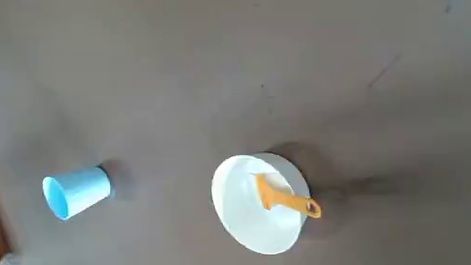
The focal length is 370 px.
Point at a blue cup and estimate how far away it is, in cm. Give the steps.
Location: (74, 191)
Opposite edges: (47, 203), (103, 171)
Size in pixels = √((103 − 47)² + (203 − 171)²) = 64 px
Physical size ≈ 10.4 cm
Distance = focal length × physical size ÷ size in pixels = 370 × 10.4 ÷ 64 = 60.1 cm
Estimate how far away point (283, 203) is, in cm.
38.7
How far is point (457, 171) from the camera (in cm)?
31.8
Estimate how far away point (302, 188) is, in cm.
39.6
